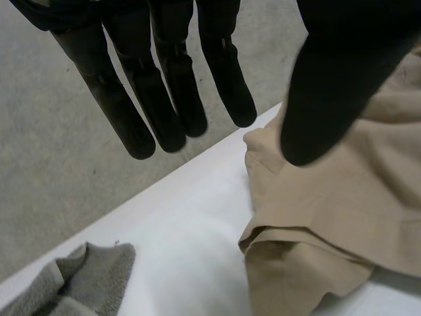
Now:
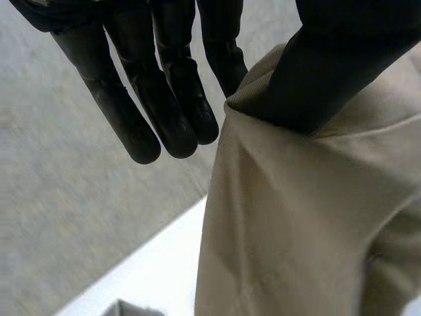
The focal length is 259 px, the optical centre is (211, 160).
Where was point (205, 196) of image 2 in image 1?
[190, 160]
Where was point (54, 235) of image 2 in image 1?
[25, 183]
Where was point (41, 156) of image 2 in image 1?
[17, 95]
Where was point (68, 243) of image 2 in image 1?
[39, 194]
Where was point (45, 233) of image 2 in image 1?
[15, 180]
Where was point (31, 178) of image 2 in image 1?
[4, 117]
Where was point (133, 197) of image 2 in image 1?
[113, 153]
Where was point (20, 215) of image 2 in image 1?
out of view
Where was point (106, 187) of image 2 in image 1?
[86, 138]
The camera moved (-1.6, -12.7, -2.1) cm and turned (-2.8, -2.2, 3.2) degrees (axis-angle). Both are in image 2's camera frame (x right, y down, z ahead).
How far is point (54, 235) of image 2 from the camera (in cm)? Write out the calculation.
In image 1: (25, 183)
Lens distortion: small
Corrected for the turn = (25, 183) rotated by (2.8, 2.2, -3.2) degrees = (42, 180)
Shift in y = 180 − 235 = -55 px
Pixels from centre = 180 − 160 = 20 px
Depth = (focal length × move down − pixels from centre × move ahead) ÷ shift = (259 × (-12.7) − 20 × (-2.1)) ÷ (-55) = (-3289.3 − (-42)) ÷ (-55) = -3247.3 ÷ (-55) = 59.0 cm
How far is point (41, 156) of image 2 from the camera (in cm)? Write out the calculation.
In image 1: (17, 95)
Lens distortion: small
Corrected for the turn = (17, 95) rotated by (2.8, 2.2, -3.2) degrees = (26, 94)
Shift in y = 94 − 156 = -62 px
Pixels from centre = 94 − 160 = -66 px
Depth = (focal length × move down − pixels from centre × move ahead) ÷ shift = (259 × (-12.7) − (-66) × (-2.1)) ÷ (-62) = (-3289.3 − 138.6) ÷ (-62) = -3427.9 ÷ (-62) = 55.3 cm
